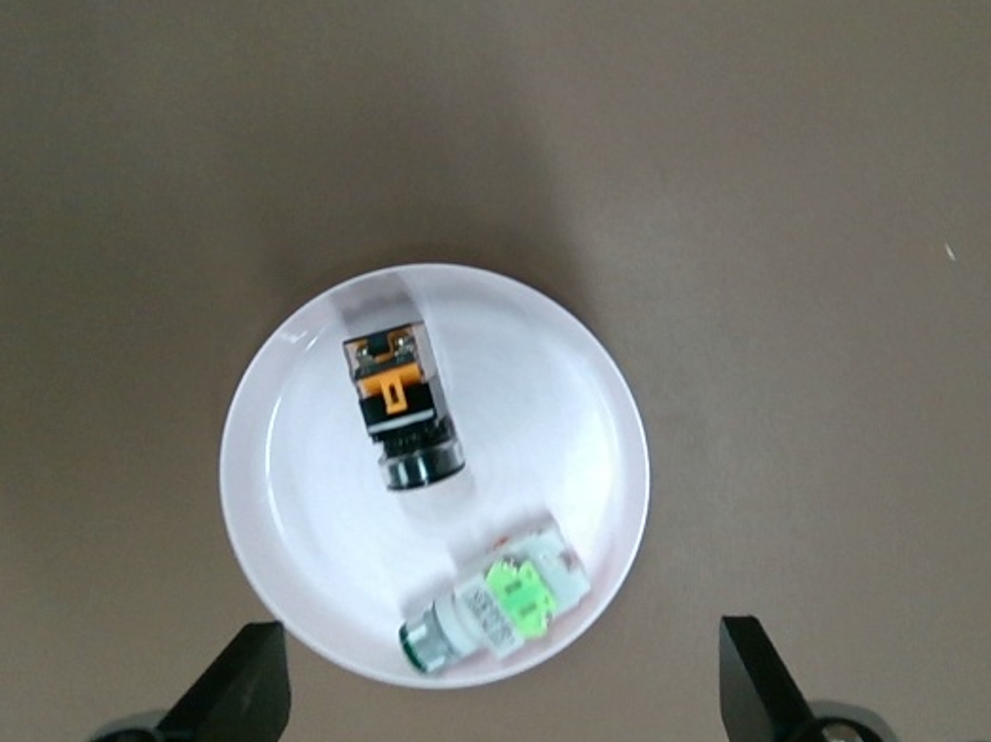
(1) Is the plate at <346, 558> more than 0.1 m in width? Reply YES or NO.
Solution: YES
